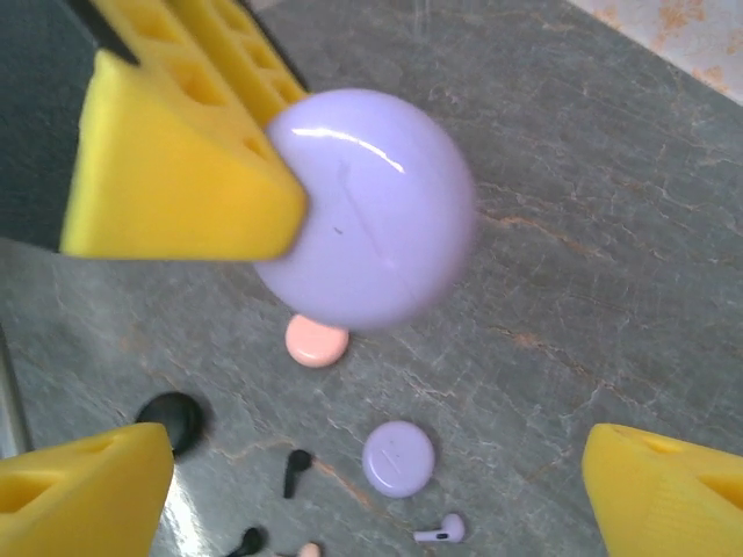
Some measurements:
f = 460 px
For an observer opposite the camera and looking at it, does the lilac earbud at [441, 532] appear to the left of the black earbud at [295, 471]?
Yes
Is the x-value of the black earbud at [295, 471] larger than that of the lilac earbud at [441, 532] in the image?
No
